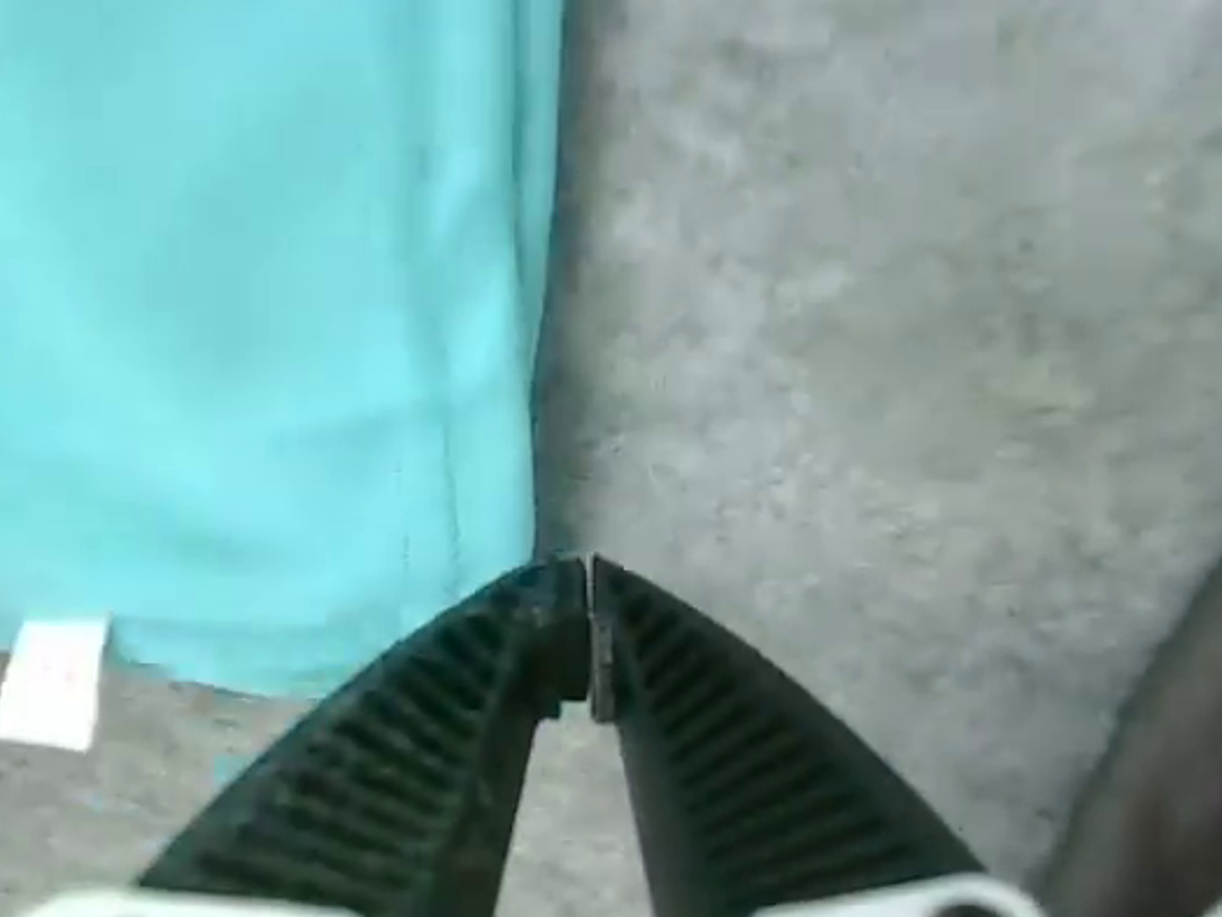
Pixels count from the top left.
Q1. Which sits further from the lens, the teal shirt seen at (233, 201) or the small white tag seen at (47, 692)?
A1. the small white tag

